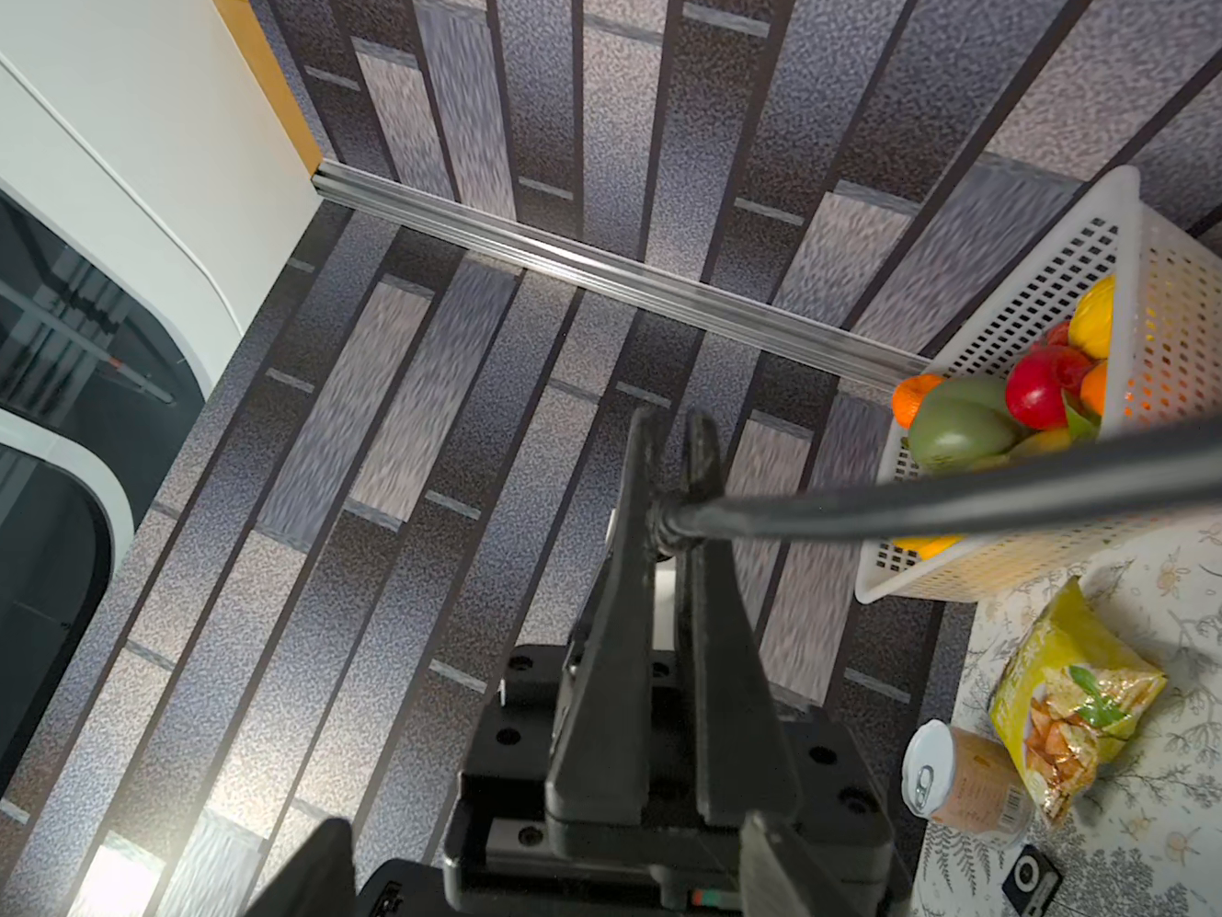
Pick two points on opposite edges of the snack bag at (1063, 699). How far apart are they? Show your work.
True size ~ 10.7 cm
Edges: (1012, 758), (1118, 638)
Size in pixels = sqrt((1118 - 1012)**2 + (758 - 638)**2) = 160 px
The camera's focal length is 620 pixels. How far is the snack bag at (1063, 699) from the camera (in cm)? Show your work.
Depth = focal length * true size / size in pixels = 620 * 10.7 / 160 = 41.5 cm
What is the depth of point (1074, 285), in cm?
54.0
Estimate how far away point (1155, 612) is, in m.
0.428
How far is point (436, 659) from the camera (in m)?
0.719
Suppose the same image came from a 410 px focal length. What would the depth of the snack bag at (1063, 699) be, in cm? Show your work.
Depth = focal length * true size / size in pixels = 410 * 10.7 / 160 = 27.4 cm
